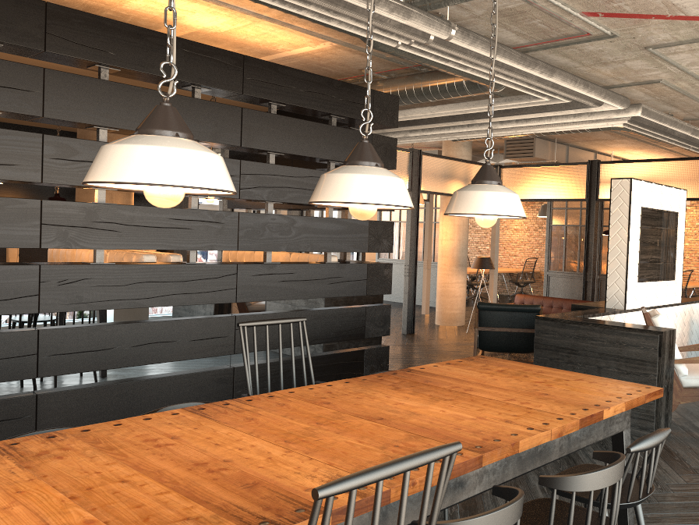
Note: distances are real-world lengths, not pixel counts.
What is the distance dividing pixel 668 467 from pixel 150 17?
5195 mm

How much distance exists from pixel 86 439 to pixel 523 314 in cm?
507

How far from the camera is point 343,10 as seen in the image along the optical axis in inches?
149

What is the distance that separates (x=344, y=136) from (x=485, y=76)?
138cm

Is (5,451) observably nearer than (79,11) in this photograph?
Yes

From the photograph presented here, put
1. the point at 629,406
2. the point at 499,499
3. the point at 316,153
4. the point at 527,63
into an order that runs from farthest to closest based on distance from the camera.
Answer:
the point at 316,153, the point at 527,63, the point at 499,499, the point at 629,406

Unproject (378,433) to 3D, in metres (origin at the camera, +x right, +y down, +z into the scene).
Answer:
(0.10, 0.58, 2.25)

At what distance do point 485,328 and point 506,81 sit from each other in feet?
9.06

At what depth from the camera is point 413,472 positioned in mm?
1865

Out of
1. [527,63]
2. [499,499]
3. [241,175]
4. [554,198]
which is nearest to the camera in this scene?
[499,499]

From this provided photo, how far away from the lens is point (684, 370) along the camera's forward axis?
4.84 m

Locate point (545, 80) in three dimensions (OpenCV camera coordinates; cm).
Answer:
(152, -145, 494)

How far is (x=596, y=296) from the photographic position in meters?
10.5

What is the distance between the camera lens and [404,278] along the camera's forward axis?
981 centimetres

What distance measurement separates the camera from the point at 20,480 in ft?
6.46

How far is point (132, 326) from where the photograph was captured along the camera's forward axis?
15.9 ft

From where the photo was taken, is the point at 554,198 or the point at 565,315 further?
the point at 554,198

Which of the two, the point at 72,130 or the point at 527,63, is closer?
the point at 527,63

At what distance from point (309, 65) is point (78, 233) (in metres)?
3.05

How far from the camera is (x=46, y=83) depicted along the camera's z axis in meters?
4.47

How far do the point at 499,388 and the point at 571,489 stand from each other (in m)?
0.92

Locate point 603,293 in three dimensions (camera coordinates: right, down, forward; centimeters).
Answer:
(424, 54, 1041)

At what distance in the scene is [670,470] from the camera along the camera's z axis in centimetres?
384
